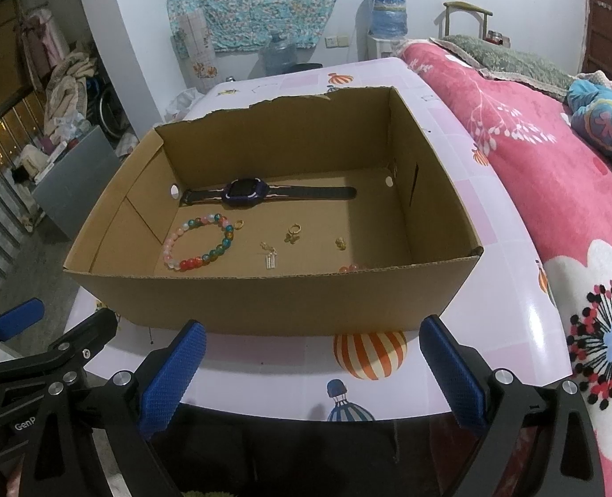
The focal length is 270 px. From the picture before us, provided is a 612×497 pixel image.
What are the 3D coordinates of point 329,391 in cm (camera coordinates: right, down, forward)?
(1.8, 11.0, 18.9)

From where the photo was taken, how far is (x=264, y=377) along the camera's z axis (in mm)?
203

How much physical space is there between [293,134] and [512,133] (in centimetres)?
32.2

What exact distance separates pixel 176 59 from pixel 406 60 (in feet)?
5.69

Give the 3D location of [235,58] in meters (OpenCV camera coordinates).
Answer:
(-0.520, -1.388, 1.597)

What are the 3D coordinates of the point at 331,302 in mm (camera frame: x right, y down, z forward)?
(14, 31, 153)

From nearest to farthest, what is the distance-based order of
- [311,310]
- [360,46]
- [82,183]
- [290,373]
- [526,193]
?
[311,310], [290,373], [526,193], [82,183], [360,46]

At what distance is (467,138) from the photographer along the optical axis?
0.33m

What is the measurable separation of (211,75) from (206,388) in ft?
6.54

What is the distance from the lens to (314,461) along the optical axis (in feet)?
0.52

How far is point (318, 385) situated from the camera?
7.59 inches

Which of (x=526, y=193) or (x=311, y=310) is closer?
(x=311, y=310)

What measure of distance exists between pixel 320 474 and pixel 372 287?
0.15 meters

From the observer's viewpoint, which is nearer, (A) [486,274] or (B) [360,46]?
(A) [486,274]

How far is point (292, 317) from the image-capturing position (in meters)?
0.18

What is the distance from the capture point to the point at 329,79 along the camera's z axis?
22.07 inches

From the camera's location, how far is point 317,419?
0.581 ft

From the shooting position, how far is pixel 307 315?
17.3cm

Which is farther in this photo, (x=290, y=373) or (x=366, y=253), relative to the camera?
(x=366, y=253)

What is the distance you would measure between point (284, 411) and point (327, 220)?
7.46 inches

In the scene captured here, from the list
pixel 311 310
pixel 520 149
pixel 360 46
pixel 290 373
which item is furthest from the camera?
pixel 360 46

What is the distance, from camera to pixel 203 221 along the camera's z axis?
0.31m

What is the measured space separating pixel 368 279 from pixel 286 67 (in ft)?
6.21
